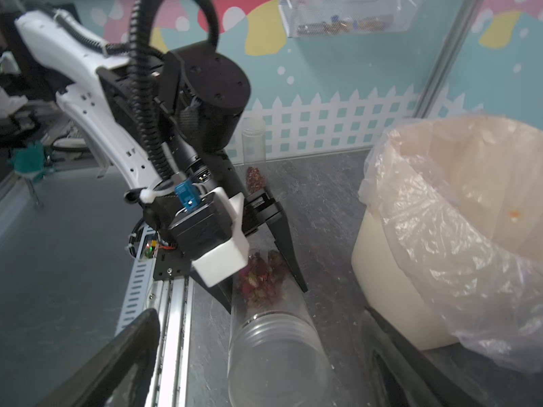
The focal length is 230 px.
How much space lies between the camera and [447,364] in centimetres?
36.6

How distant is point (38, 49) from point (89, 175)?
46.4 centimetres

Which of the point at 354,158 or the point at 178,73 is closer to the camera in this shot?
the point at 178,73

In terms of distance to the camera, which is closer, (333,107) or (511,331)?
(511,331)

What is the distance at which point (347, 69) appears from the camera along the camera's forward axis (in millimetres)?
642

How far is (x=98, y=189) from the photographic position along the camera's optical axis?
61.6 cm

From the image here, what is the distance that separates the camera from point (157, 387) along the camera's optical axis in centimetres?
33.9

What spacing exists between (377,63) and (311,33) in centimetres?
30.4

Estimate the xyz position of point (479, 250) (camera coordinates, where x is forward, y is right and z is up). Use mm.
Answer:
(194, 167, -35)

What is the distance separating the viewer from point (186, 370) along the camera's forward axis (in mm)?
354

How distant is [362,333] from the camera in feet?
0.33

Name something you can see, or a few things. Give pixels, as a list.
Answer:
- tea [258, 277]

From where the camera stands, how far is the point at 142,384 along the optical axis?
0.270 ft

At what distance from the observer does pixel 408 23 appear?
18.20 inches

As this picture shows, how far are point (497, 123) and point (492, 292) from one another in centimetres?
25.9

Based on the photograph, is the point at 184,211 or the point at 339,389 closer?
the point at 184,211

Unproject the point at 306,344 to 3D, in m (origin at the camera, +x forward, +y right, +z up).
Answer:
(0.138, 0.020, -0.078)

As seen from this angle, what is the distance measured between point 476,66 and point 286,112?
0.50m
